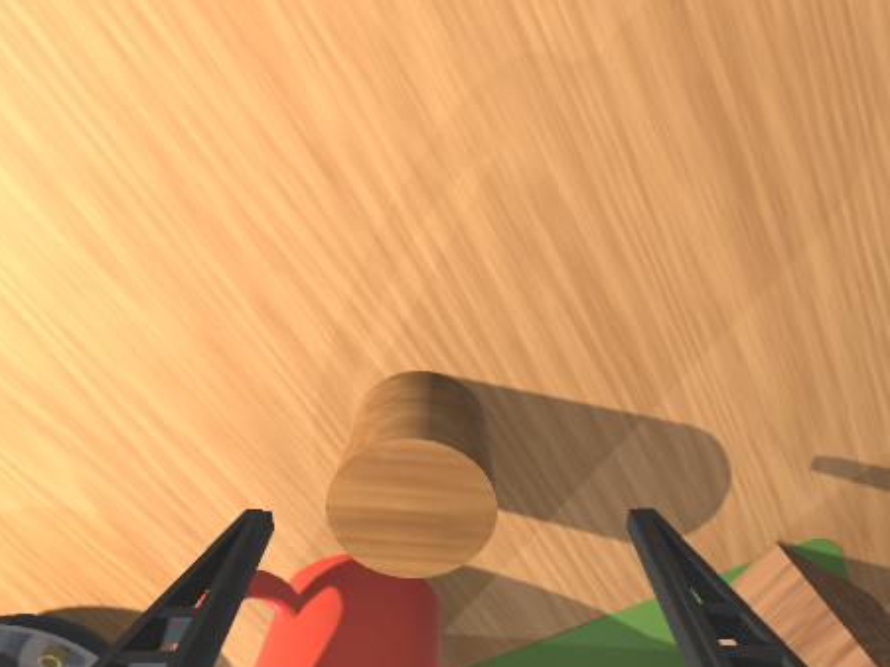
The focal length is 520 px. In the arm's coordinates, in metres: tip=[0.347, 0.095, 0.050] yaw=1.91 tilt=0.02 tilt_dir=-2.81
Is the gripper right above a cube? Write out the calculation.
Cube: pixel (855, 654)
Spot straight below the gripper: (451, 361)
Offset right in the image ~ 0.136 m
Offset up in the image ~ -0.085 m
Image right, in the arm's axes = (cos(yaw), sin(yaw)) = (cos(1.91), sin(1.91)) = (-0.333, 0.943)
Image up, in the arm's axes = (-sin(yaw), cos(yaw)) = (-0.943, -0.333)
Move = offset right * image right + offset up * image up = 0.136 * (-0.333, 0.943) + (-0.085) * (-0.943, -0.333) = (0.035, 0.157) m
Target = tip + move = (0.347, 0.095) + (0.035, 0.157) = (0.382, 0.252) m
Length of the move = sqrt(0.035**2 + 0.157**2) = 0.161 m
Lined up (within 0.02 m)? 0.161 >= 0.02, so no
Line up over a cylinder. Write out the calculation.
Cylinder: pixel (415, 478)
Spot straight below the gripper: (451, 361)
Offset right in the image ~ -0.010 m
Offset up in the image ~ -0.017 m
Image right, in the arm's axes = (cos(yaw), sin(yaw)) = (cos(1.91), sin(1.91)) = (-0.333, 0.943)
Image up, in the arm's axes = (-sin(yaw), cos(yaw)) = (-0.943, -0.333)
Move = offset right * image right + offset up * image up = -0.010 * (-0.333, 0.943) + (-0.017) * (-0.943, -0.333) = (0.019, -0.004) m
Target = tip + move = (0.347, 0.095) + (0.019, -0.004) = (0.366, 0.091) m
Length of the move = sqrt(0.019**2 + (-0.004)**2) = 0.019 m
Lined up already (within 0.02 m)? 0.019 < 0.02, so yes
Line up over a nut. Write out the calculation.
Nut: pixel (52, 658)
Spot straight below the gripper: (451, 361)
Offset right in the image ~ -0.177 m
Offset up in the image ~ -0.138 m
Image right, in the arm's axes = (cos(yaw), sin(yaw)) = (cos(1.91), sin(1.91)) = (-0.333, 0.943)
Image up, in the arm's axes = (-sin(yaw), cos(yaw)) = (-0.943, -0.333)
Move = offset right * image right + offset up * image up = -0.177 * (-0.333, 0.943) + (-0.138) * (-0.943, -0.333) = (0.189, -0.121) m
Target = tip + move = (0.347, 0.095) + (0.189, -0.121) = (0.536, -0.026) m
Length of the move = sqrt(0.189**2 + (-0.121)**2) = 0.224 m
Lined up already (within 0.02 m)? 0.224 >= 0.02, so no
